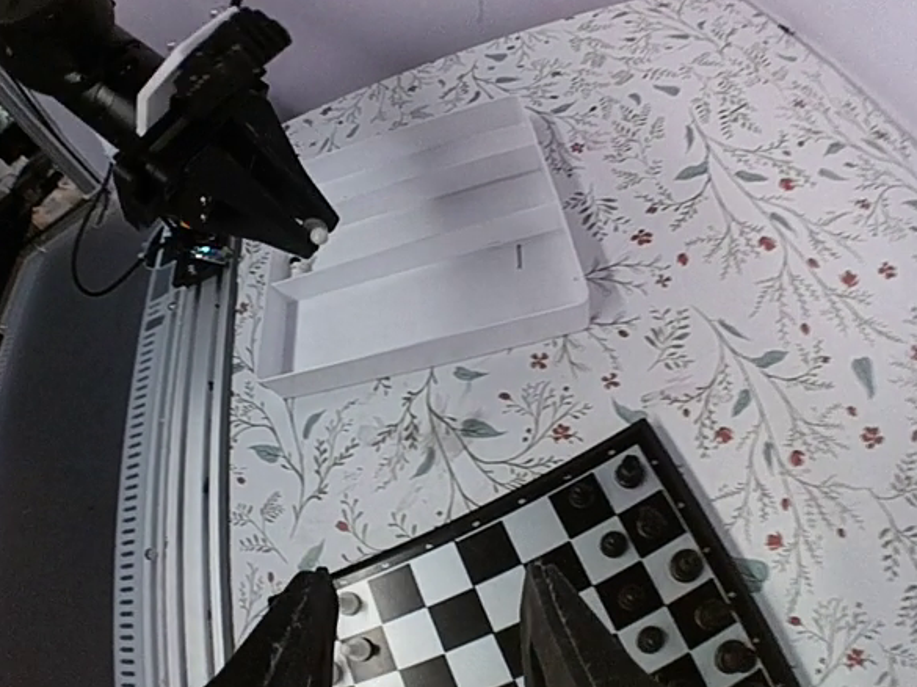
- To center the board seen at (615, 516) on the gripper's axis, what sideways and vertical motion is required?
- right 116 millimetres, then down 141 millimetres
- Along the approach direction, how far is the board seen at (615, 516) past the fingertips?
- approx. 147 millimetres
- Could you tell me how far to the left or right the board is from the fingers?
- right 116 millimetres
